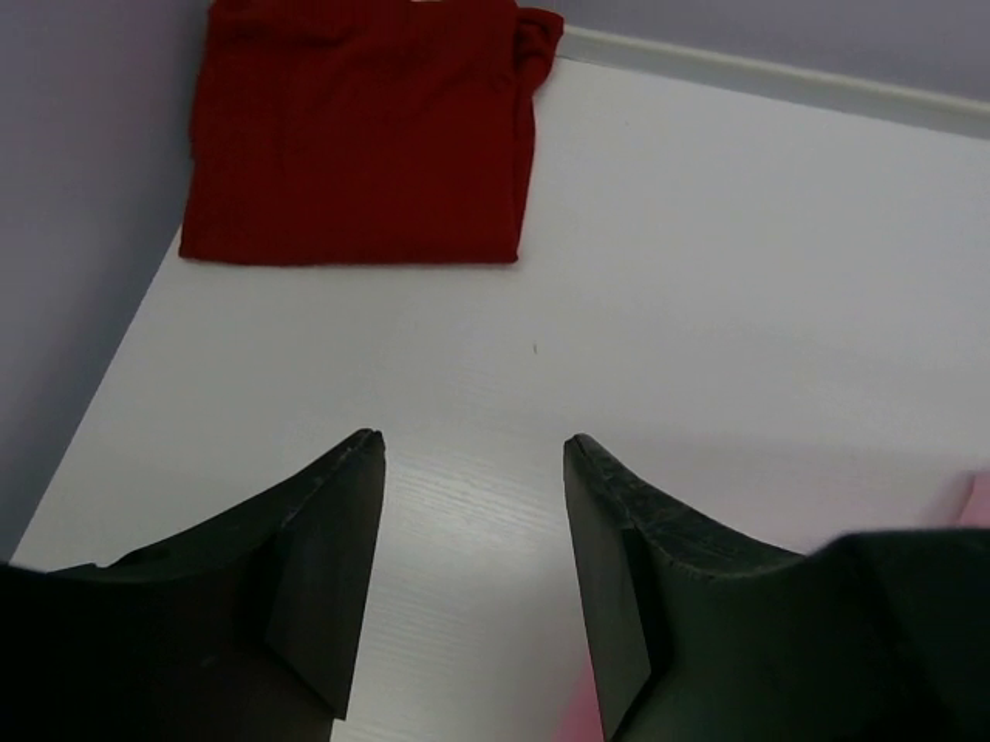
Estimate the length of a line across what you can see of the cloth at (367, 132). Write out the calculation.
Physical size ≈ 25.1 cm
Opposite edges: (191, 132), (534, 132)
Size in pixels = 534 - 191 = 343 px
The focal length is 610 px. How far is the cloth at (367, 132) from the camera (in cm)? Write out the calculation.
Distance from the camera = focal length × physical size / size in pixels = 610 × 25.1 / 343 = 44.6 cm
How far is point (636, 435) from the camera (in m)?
0.378
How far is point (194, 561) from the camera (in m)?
0.072
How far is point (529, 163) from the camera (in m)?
0.439
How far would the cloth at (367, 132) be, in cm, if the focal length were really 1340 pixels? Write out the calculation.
Distance from the camera = focal length × physical size / size in pixels = 1340 × 25.1 / 343 = 98.1 cm
